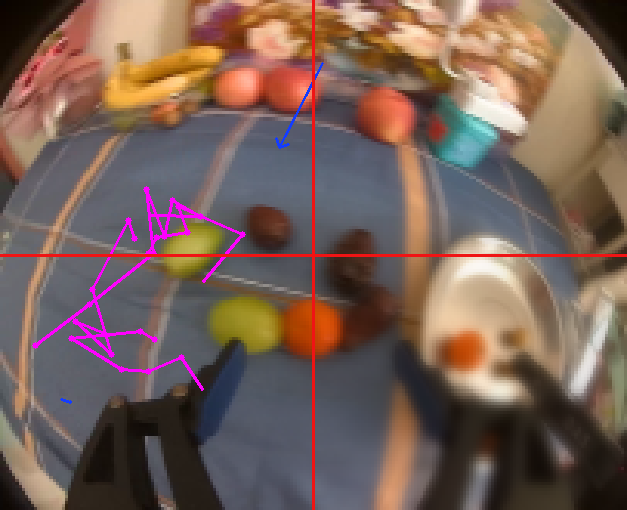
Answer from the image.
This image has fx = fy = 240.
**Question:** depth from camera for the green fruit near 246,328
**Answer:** 13.8 cm

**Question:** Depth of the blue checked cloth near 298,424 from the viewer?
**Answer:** 14.7 cm

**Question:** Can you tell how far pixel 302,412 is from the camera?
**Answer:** 15.1 cm

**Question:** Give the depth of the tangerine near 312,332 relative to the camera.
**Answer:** 14.6 cm

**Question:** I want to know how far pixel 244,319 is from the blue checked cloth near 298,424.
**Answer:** 8.4 cm

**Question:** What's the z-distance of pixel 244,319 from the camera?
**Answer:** 13.9 cm

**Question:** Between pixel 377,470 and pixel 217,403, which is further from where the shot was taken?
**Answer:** pixel 377,470

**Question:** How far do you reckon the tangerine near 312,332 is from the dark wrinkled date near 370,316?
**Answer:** 4.2 cm

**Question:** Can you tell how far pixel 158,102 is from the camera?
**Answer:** 19.6 cm

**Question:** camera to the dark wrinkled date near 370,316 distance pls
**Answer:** 15.9 cm

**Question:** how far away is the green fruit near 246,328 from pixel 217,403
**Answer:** 6.9 cm

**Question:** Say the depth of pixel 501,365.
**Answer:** 18.2 cm

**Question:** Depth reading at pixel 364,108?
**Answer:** 23.3 cm

